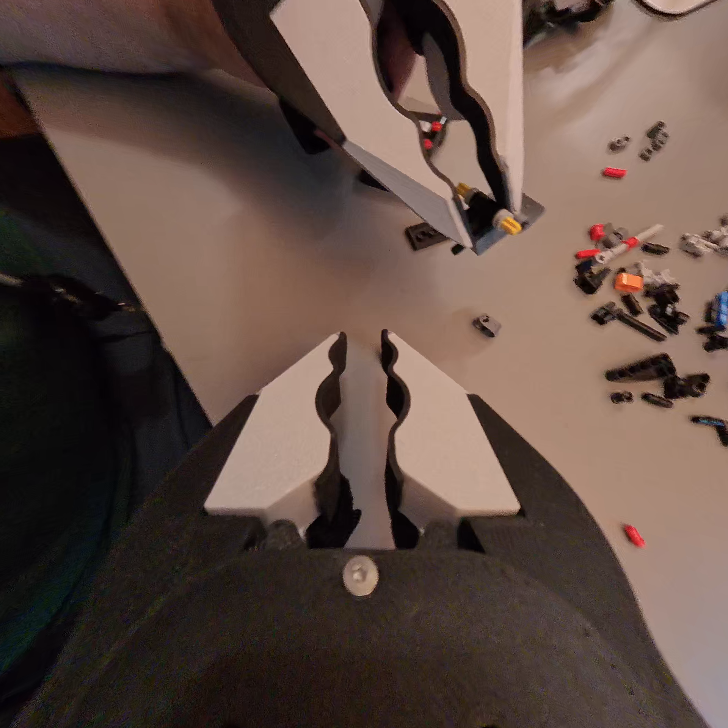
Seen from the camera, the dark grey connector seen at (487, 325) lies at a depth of 181mm.
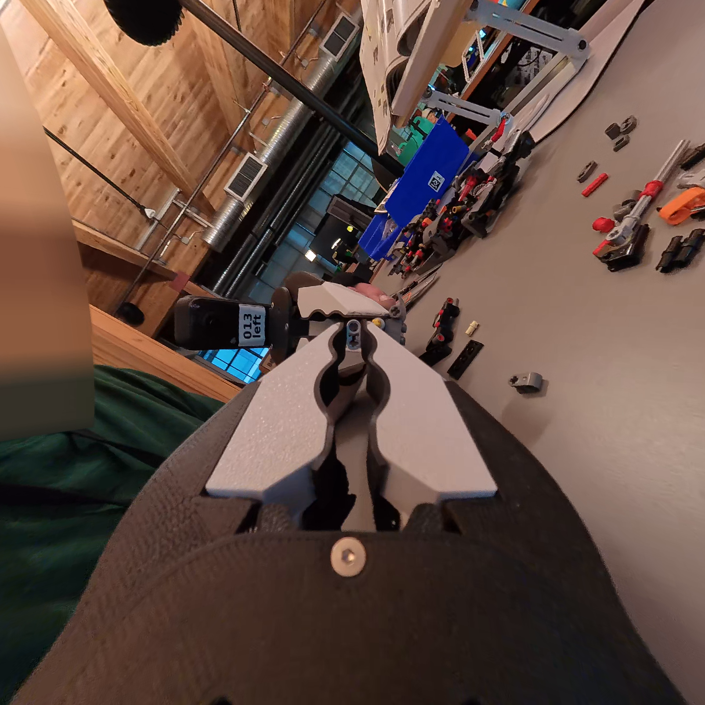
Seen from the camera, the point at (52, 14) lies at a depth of 1852mm.
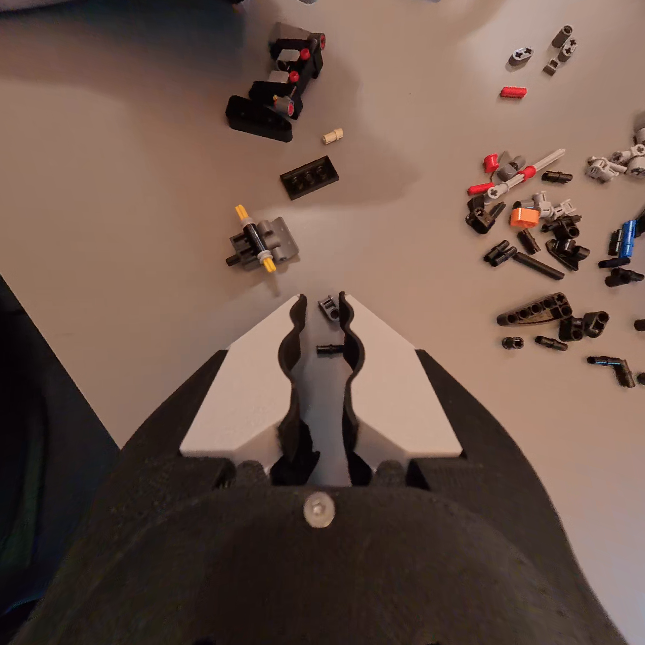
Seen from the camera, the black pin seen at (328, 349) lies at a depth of 149mm.
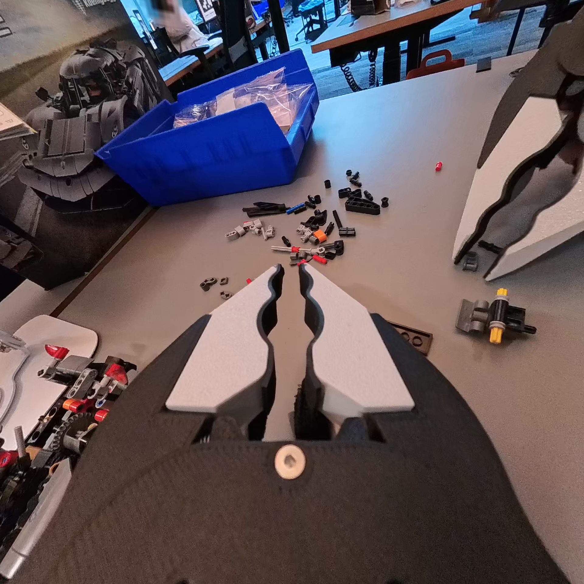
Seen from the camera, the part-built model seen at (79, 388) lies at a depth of 189mm.
